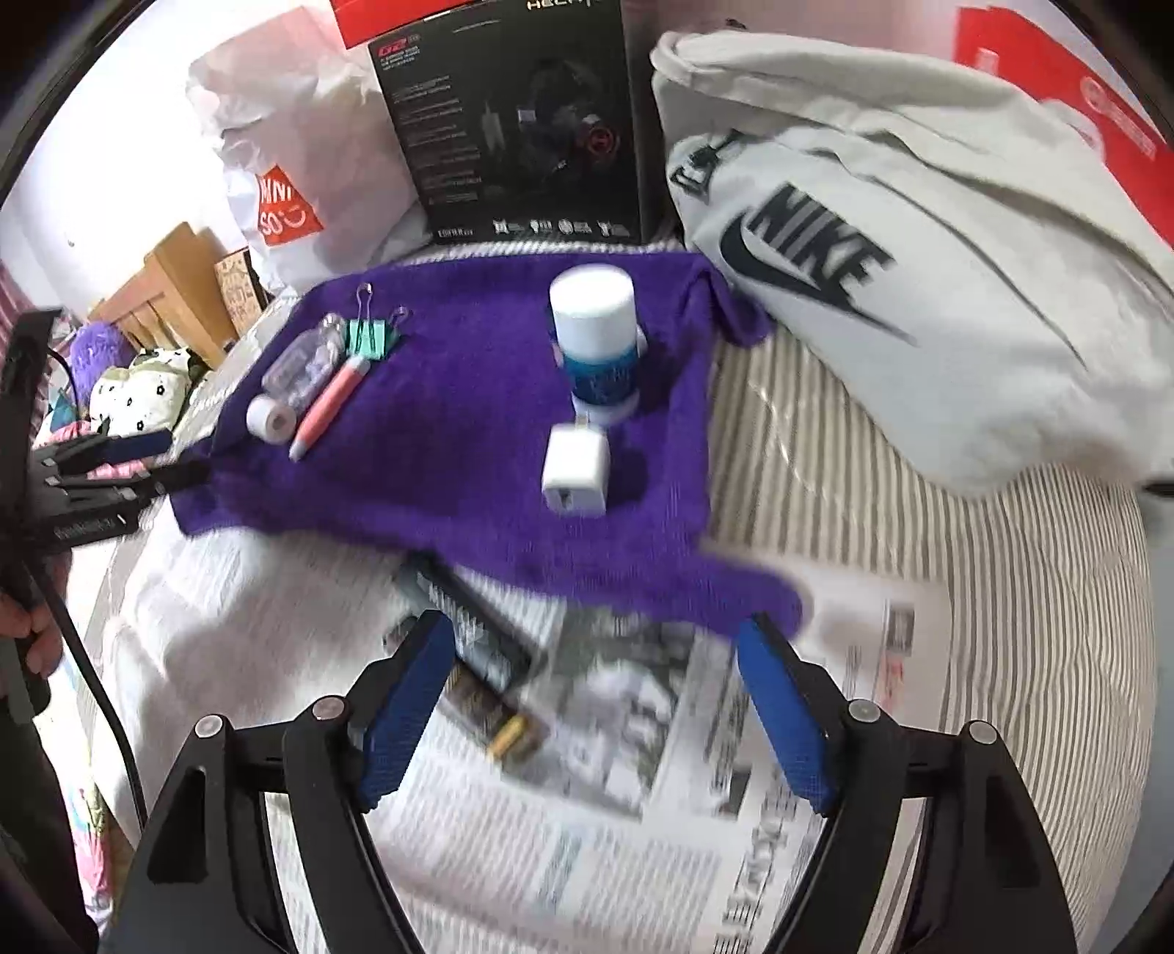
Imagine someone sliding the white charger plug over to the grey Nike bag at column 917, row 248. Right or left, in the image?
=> right
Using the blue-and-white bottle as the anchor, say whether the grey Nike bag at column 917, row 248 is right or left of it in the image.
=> right
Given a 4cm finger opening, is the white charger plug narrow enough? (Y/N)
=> Y
